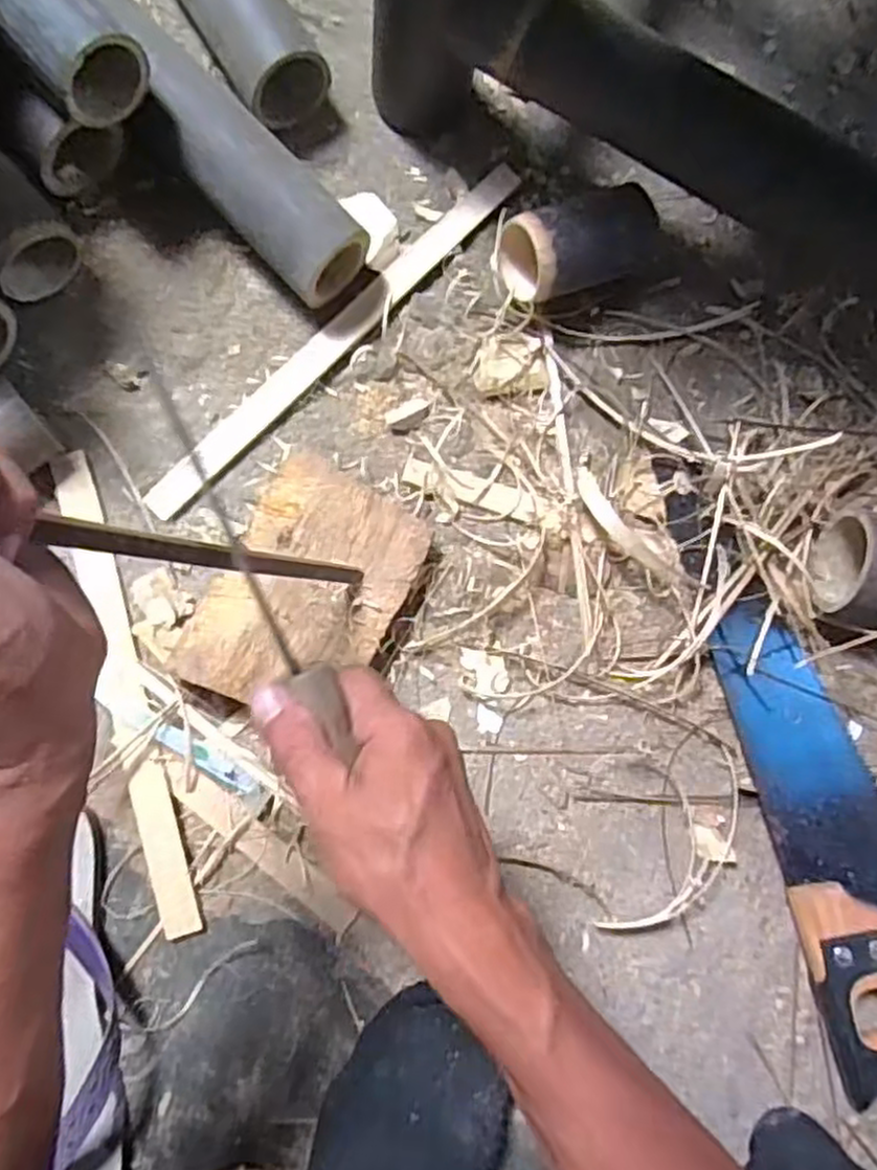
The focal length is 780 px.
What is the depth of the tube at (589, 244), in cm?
56.9
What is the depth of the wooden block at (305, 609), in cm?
52.2
